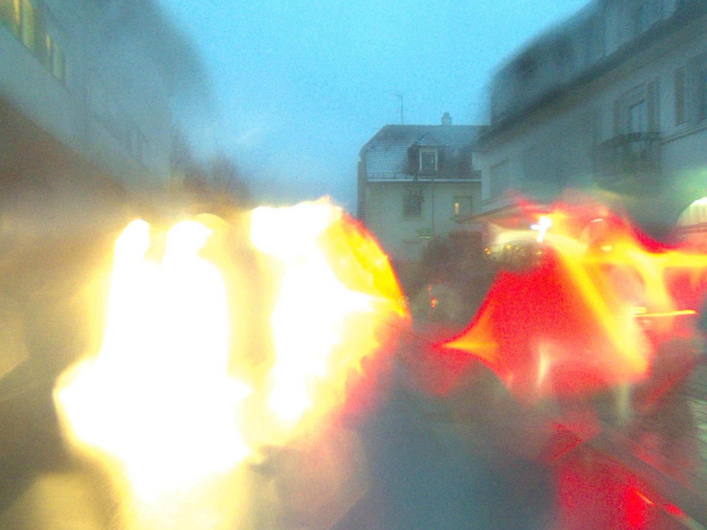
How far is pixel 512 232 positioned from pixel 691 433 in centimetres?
2826

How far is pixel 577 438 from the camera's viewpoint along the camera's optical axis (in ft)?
25.7

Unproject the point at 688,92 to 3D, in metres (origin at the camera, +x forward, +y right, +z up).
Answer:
(20.97, 8.49, 4.17)

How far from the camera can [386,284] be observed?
1223 inches

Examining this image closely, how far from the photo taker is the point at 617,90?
25.2 metres

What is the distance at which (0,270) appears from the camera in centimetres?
1945

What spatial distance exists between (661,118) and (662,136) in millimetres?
510

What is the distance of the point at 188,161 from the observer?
45360 mm

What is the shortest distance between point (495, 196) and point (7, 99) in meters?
25.8

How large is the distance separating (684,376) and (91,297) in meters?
20.4

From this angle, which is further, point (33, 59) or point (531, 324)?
point (33, 59)

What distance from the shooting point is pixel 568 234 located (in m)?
29.1

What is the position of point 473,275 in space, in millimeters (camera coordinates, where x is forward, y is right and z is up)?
(19187, 2762, -237)

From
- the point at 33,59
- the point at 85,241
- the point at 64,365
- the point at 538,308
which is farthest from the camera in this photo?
the point at 85,241

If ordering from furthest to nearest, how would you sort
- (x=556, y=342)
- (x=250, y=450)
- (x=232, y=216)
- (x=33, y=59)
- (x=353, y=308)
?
(x=232, y=216) > (x=353, y=308) > (x=33, y=59) > (x=556, y=342) > (x=250, y=450)

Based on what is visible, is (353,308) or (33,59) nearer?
(33,59)

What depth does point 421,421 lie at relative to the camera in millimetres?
8421

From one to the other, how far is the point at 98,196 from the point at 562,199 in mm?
15773

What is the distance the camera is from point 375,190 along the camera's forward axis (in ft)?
166

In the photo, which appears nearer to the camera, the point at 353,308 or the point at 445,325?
the point at 445,325

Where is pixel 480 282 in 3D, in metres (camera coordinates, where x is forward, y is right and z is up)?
(19.09, 2.89, -0.38)

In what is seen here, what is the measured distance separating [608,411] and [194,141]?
3915cm

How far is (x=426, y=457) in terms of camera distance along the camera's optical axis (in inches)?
269
